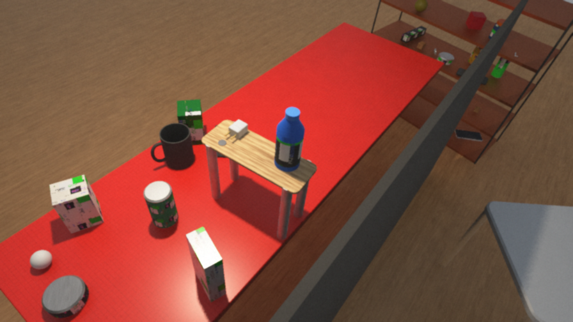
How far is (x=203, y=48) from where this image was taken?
2.714 m

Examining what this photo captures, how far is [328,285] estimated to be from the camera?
2.160 feet

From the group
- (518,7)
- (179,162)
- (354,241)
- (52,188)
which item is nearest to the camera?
(354,241)

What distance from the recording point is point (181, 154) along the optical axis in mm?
1036

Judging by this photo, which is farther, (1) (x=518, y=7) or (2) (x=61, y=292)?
(1) (x=518, y=7)

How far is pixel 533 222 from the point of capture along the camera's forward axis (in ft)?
4.148

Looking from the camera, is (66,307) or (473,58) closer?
(66,307)

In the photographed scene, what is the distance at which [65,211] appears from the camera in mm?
851

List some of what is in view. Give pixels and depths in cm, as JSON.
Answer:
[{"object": "mug", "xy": [178, 151], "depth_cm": 102.0}, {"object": "charger", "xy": [237, 129], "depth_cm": 87.1}, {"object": "box", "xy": [207, 263], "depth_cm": 70.3}]

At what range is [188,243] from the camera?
2.448ft

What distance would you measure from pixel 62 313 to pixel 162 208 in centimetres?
29.1

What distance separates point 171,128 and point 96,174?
3.323ft

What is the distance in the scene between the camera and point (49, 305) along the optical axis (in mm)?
755

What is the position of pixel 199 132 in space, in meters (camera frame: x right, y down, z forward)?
(-0.269, -0.088, 1.116)

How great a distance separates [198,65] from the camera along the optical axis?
256.1 centimetres

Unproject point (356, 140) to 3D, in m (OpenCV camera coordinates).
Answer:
(0.239, -0.071, 1.226)

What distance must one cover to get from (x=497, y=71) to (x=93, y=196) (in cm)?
199.3

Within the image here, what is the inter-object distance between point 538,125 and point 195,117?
2.361 m
